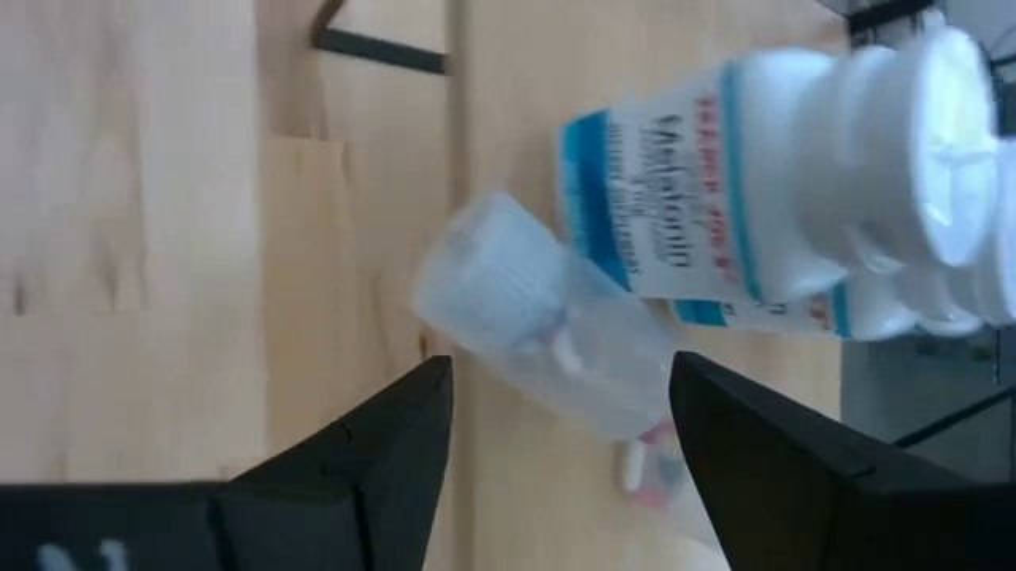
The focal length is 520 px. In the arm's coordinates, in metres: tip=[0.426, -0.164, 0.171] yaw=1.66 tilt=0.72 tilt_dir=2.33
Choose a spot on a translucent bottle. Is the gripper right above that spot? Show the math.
Translucent bottle: at (546, 343)
Where the gripper would land: (509, 369)
Error right in the image: about 0.004 m
Error up in the image: about 0.007 m
Image right, in the arm's axes = (cos(yaw), sin(yaw)) = (cos(1.66), sin(1.66)) = (-0.089, 0.996)
Image up, in the arm's axes = (-sin(yaw), cos(yaw)) = (-0.996, -0.089)
Move = error right * image right + error up * image up = 0.004 * (-0.089, 0.996) + 0.007 * (-0.996, -0.089) = (-0.007, 0.003) m
Target = tip + move = (0.426, -0.164) + (-0.007, 0.003) = (0.419, -0.161) m
Distance to move = sqrt((-0.007)^2 + 0.003^2) = 0.008 m
Lined up (within 0.02 m)? 0.008 < 0.02, so yes
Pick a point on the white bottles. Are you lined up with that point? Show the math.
White bottles: at (794, 175)
Where the gripper would land: (509, 369)
Error right in the image: about 0.017 m
Error up in the image: about 0.038 m
Image right, in the arm's axes = (cos(yaw), sin(yaw)) = (cos(1.66), sin(1.66)) = (-0.089, 0.996)
Image up, in the arm's axes = (-sin(yaw), cos(yaw)) = (-0.996, -0.089)
Move = error right * image right + error up * image up = 0.017 * (-0.089, 0.996) + 0.038 * (-0.996, -0.089) = (-0.039, 0.014) m
Target = tip + move = (0.426, -0.164) + (-0.039, 0.014) = (0.387, -0.150) m
Distance to move = sqrt((-0.039)^2 + 0.014^2) = 0.041 m
Lined up (within 0.02 m)? 0.041 >= 0.02, so no
